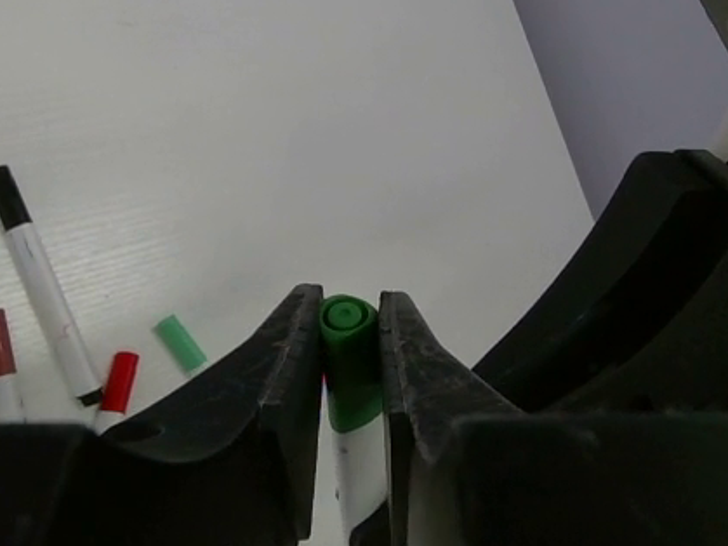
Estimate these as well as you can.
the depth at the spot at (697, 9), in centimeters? 63.2 cm.
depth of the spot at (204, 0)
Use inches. 16.9 in.
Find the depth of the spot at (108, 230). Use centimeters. 35.9 cm.
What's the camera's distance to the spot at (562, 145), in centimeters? 70.5 cm.
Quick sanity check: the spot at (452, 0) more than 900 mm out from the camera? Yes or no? No.
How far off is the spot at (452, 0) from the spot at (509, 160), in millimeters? 161 mm.
